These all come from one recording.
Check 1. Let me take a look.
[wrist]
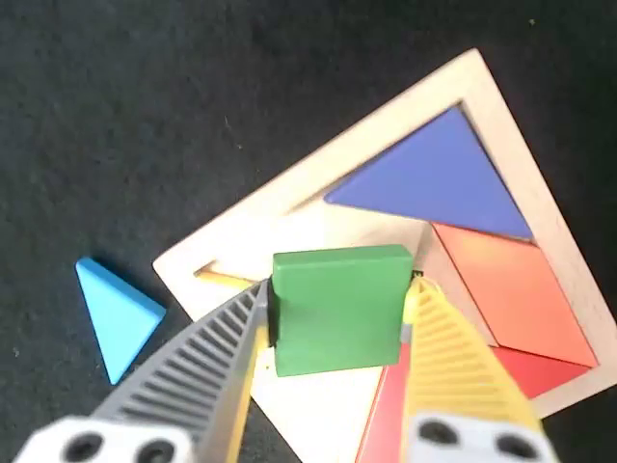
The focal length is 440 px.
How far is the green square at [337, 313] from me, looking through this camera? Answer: about 4.9 in
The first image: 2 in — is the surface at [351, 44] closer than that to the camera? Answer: no
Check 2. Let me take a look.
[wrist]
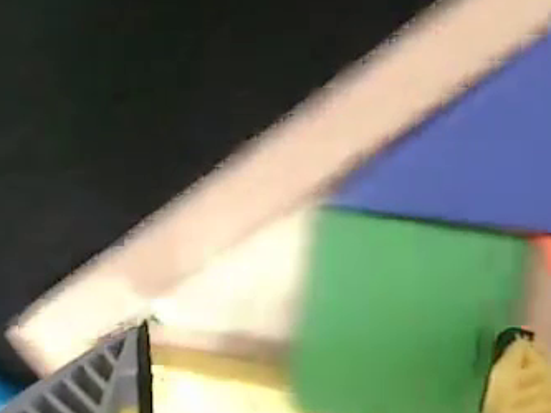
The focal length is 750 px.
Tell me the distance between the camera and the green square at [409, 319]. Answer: about 5.3 in
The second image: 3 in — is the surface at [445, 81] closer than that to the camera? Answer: no
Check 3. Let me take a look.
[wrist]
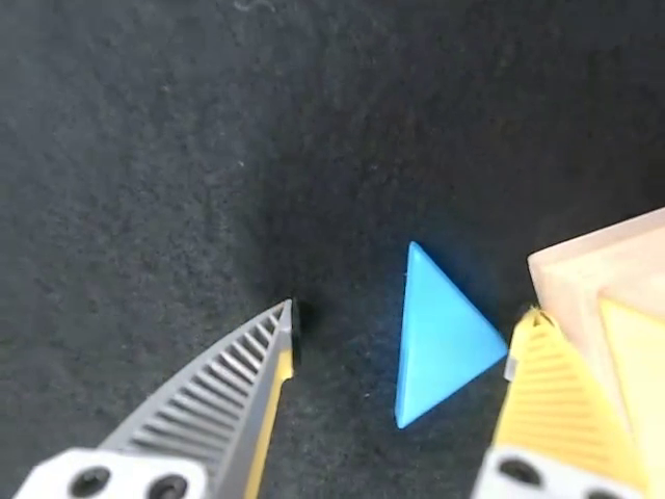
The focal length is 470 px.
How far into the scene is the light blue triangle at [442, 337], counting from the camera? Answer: about 4.3 in
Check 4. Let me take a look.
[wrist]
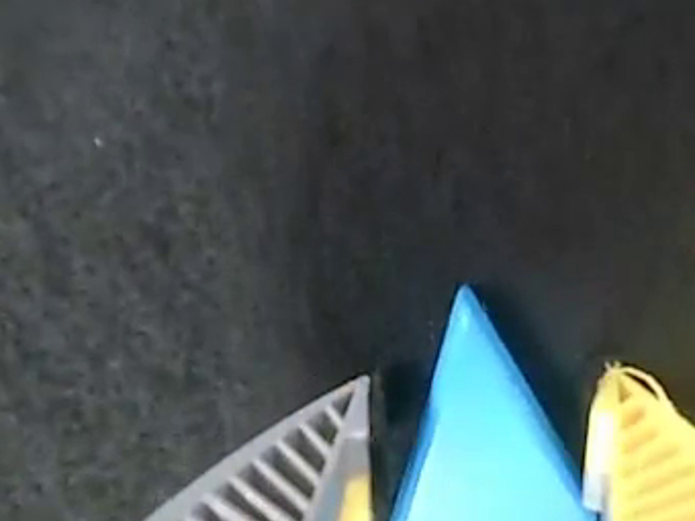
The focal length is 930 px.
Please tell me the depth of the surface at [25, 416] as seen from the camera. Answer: about 4.9 in
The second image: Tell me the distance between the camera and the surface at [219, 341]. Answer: about 5.4 in
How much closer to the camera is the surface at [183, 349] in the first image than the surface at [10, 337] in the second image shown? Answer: 1.6 in
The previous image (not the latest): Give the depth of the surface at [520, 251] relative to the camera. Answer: about 4.3 in
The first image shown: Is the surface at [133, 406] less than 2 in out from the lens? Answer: no
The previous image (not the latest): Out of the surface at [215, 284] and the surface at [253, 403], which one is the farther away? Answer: the surface at [215, 284]
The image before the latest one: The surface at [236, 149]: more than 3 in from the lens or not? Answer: yes
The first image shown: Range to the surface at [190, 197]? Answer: about 5.8 in
